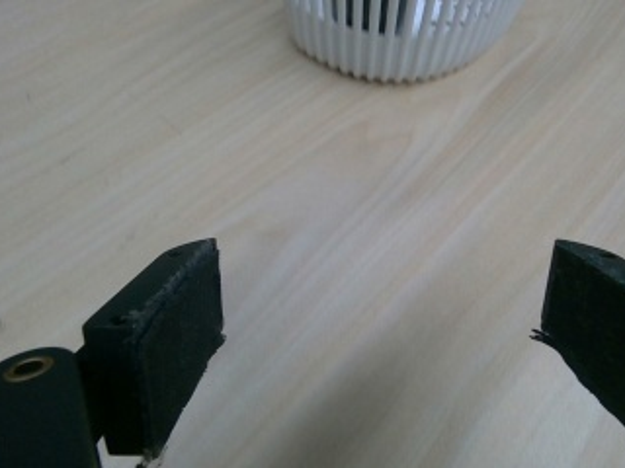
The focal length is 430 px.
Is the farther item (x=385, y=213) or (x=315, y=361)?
(x=385, y=213)

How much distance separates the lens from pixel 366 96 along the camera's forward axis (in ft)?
0.728

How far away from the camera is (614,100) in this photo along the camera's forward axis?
215 millimetres

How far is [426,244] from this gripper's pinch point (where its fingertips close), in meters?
0.071

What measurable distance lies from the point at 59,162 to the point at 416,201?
167 mm

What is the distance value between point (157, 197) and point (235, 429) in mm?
105

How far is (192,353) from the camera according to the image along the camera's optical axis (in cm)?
8.5

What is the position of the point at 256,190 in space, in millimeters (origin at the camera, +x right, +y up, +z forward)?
(-25, 20, 194)

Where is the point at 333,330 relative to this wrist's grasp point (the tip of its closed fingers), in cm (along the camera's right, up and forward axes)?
(-1.1, -2.9, 4.8)

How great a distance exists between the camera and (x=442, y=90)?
0.729 ft

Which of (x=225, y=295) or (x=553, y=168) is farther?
(x=553, y=168)

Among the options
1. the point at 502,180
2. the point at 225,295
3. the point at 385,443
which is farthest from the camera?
the point at 502,180

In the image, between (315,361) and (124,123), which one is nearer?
(315,361)

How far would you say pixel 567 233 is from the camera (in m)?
0.176

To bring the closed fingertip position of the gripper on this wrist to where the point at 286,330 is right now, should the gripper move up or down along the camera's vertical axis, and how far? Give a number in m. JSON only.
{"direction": "down", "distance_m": 0.029}

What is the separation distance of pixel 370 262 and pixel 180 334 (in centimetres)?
10.6

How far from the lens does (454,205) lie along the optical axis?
7.32 inches

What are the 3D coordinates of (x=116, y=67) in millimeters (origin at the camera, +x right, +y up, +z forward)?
(-107, 92, 240)

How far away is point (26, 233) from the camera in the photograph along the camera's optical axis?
188 millimetres

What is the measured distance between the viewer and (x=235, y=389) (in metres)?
0.152

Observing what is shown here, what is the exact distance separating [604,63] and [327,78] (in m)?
0.160

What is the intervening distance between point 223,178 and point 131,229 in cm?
4.5

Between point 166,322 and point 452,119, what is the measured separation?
183 millimetres

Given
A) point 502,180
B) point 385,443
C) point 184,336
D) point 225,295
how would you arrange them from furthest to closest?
point 502,180, point 225,295, point 385,443, point 184,336

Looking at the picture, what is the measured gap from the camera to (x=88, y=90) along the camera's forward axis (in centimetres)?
23.1

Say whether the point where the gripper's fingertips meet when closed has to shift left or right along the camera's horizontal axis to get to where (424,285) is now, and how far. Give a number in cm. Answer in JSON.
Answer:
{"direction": "right", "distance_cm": 2.7}

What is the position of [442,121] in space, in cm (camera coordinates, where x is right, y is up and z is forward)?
(6.6, 5.7, 21.1)
